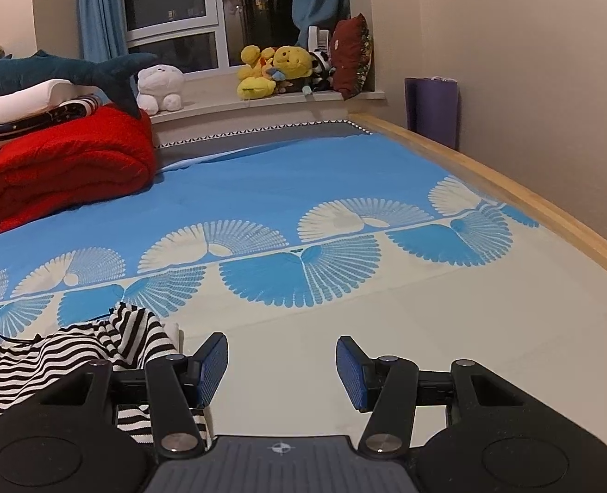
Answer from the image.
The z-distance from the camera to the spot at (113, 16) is 1.425 m.
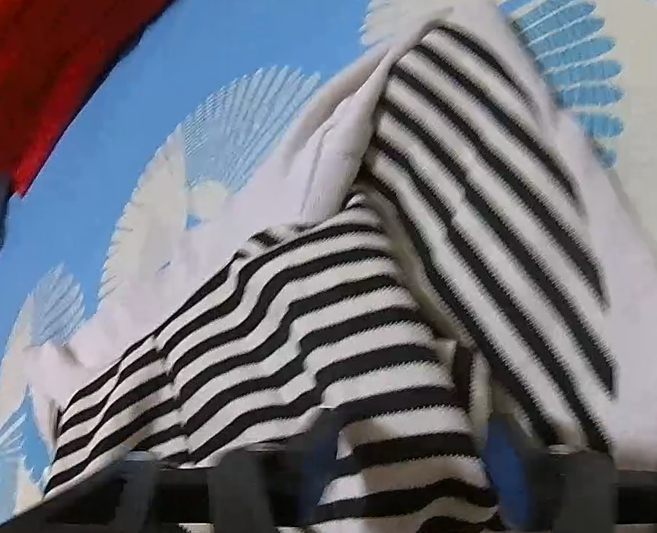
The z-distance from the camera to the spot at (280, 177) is 0.260 m.
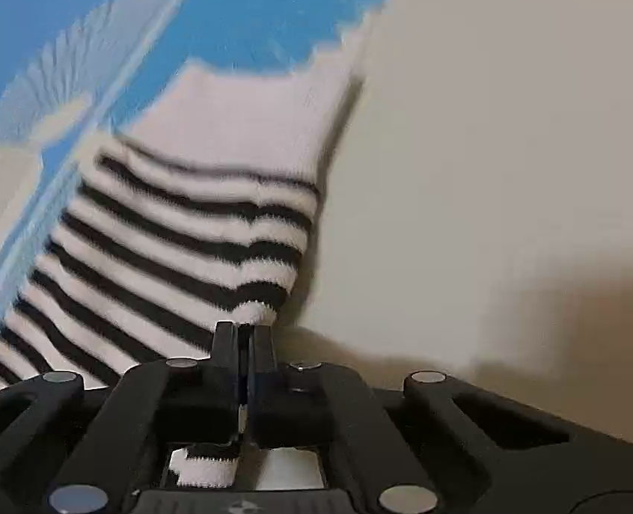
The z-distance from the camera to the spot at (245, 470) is 0.145 m.
